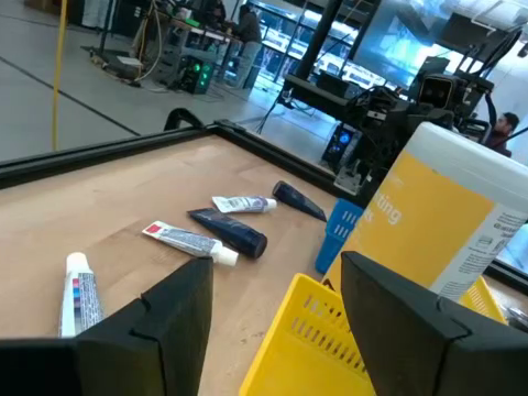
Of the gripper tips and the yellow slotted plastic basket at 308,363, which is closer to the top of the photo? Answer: the gripper tips
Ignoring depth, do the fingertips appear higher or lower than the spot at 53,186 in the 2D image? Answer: lower
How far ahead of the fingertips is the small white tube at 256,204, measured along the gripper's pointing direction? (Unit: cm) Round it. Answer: 38
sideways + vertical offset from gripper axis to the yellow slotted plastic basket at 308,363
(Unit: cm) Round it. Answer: right 5, down 18
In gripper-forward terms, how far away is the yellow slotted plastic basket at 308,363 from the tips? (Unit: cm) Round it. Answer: 14
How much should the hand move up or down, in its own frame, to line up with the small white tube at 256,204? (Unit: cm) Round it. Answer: down 12
